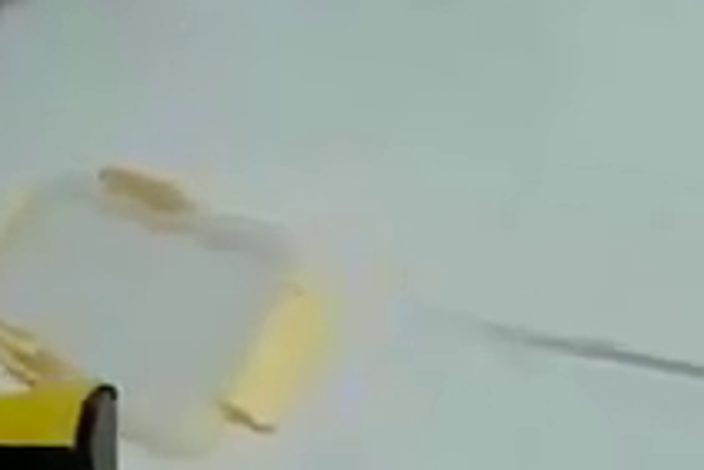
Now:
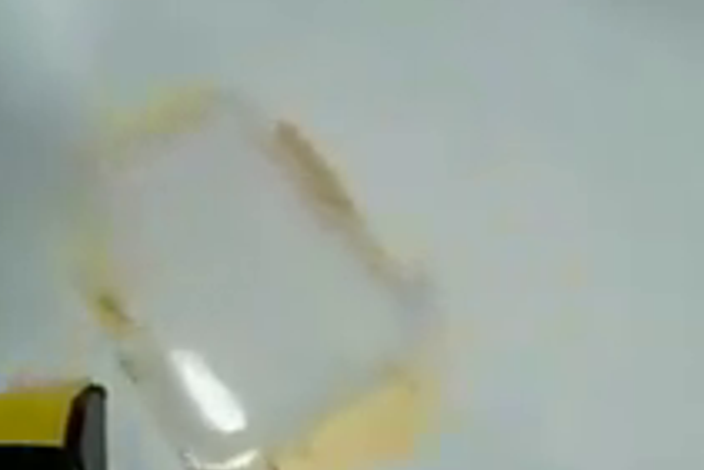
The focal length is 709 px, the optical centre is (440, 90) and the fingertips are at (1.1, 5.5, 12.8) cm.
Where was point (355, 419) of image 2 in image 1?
[274, 339]
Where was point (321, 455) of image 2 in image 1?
[262, 379]
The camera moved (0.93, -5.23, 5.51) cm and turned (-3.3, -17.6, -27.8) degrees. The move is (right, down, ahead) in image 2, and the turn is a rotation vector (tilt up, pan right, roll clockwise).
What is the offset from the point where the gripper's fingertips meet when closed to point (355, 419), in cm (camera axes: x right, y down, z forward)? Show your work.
In image 1: (274, 339)
Lens distortion: too large to triangulate
Depth by eye ~ 22.0 cm
Right of the camera ~ -2.9 cm
Down from the camera ~ 11.2 cm
From the fingertips = (right, down, depth) - fingertips = (-2.9, 11.2, 22.0) - (1.1, 5.5, 12.8) = (-4.0, 5.7, 9.2) cm
Between the fingers? no
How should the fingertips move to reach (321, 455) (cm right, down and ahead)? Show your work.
In image 1: (262, 379)
Lens distortion: too large to triangulate
Depth by eye ~ 20.8 cm
Right of the camera ~ -3.9 cm
Down from the camera ~ 12.0 cm
From the fingertips = (right, down, depth) - fingertips = (-3.9, 12.0, 20.8) - (1.1, 5.5, 12.8) = (-5.0, 6.5, 8.0) cm
Between the fingers? no
